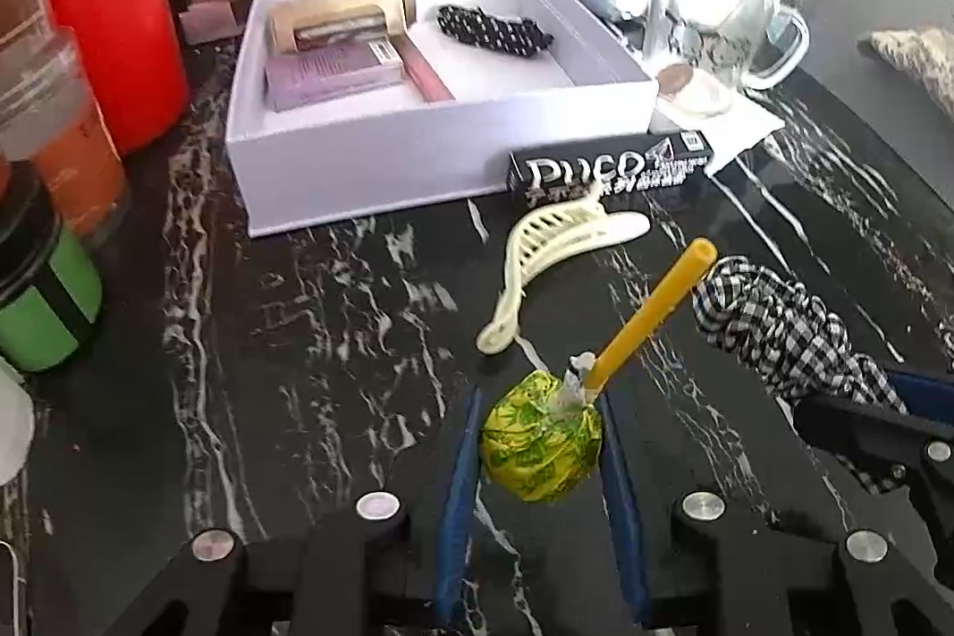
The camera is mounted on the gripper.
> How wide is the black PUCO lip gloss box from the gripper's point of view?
approx. 3.1 cm
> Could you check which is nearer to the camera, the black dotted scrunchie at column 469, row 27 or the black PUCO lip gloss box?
the black PUCO lip gloss box
